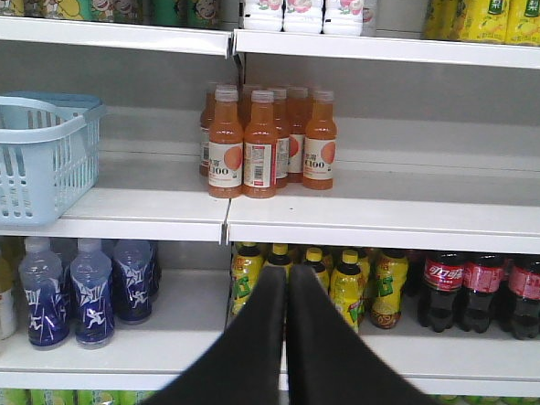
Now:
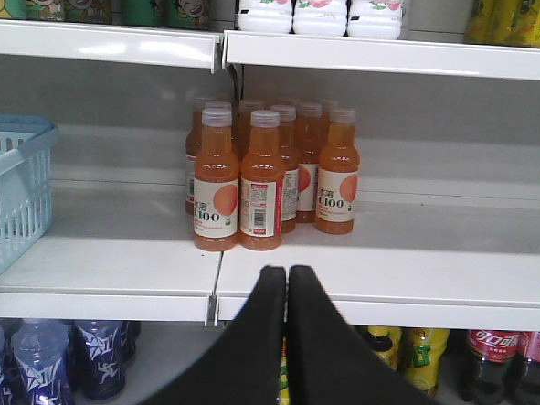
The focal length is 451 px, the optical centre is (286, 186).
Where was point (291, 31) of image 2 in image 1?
[282, 30]
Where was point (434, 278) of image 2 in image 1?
[390, 216]
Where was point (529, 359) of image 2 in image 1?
[473, 291]
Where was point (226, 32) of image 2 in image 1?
[235, 30]
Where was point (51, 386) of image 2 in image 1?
[99, 302]
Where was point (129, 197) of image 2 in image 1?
[154, 164]
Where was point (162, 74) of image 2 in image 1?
[180, 65]
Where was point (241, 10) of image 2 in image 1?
[245, 14]
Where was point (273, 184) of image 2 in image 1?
[269, 146]
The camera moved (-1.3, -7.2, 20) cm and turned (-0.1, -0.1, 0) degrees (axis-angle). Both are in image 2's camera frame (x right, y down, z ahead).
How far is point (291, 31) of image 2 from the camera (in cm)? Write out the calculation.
Same point in image 1: (282, 30)
Lens distortion: small
Corrected for the turn = (282, 30) rotated by (0.1, 0.1, 0) degrees = (283, 29)
Parallax in x = 283 − 291 = -8 px, too small to triangulate
Depth ≈ 54.9 cm
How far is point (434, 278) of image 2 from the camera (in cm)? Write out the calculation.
Same point in image 1: (390, 216)
Lens distortion: small
Corrected for the turn = (390, 216) rotated by (0.1, 0.1, 0) degrees = (391, 215)
Parallax in y = 215 − 278 = -63 px
Pixels from centre = 215 − 186 = 29 px
Depth = (focal length × move down − pixels from centre × move ahead) / parallax = (451 × (-7.2) − 29 × 20) / (-63) = (-3247.2 − 580) / (-63) = -3827.2 / (-63) = 60.7 cm
